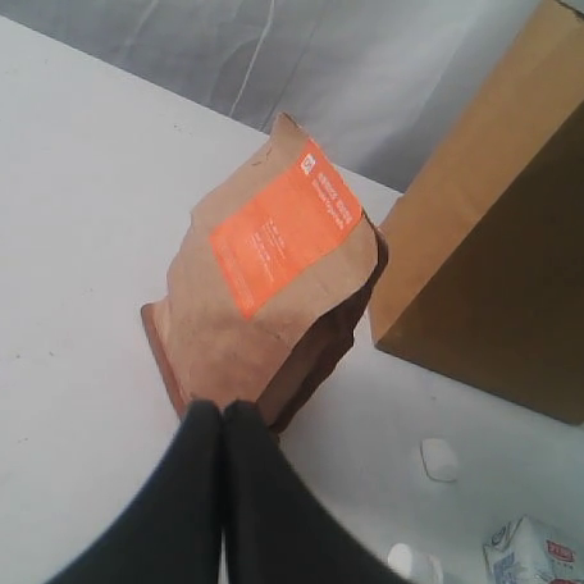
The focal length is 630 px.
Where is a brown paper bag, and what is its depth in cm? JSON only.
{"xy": [279, 263], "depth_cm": 33.5}
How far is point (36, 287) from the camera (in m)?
0.425
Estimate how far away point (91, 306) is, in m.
0.434
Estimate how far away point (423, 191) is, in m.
0.512
